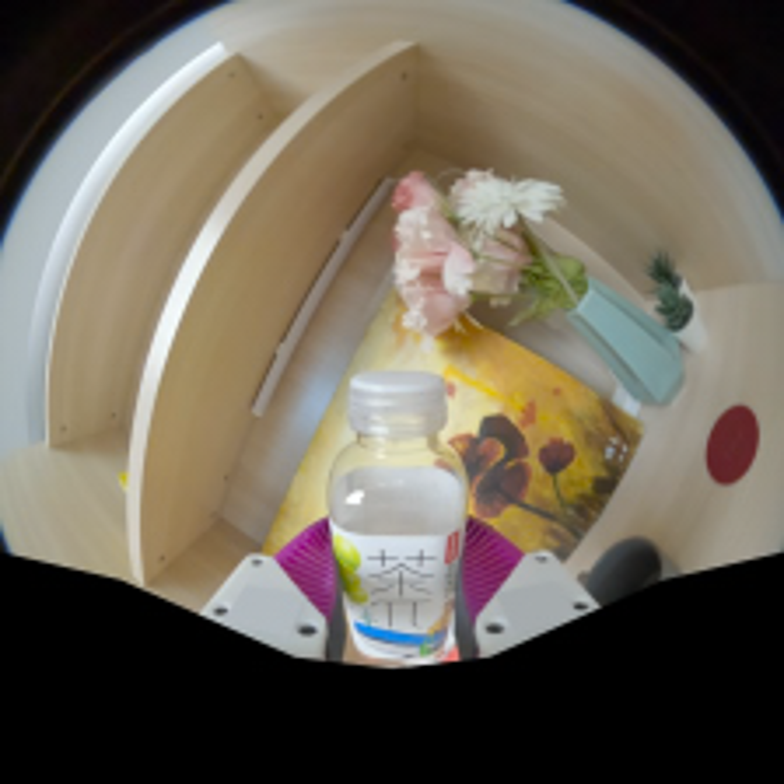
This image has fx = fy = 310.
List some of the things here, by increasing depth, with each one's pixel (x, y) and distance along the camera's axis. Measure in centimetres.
- pink and white flower bouquet: [474, 239]; 25.5 cm
- light blue vase: [624, 337]; 26.1 cm
- yellow floral placemat: [544, 453]; 33.7 cm

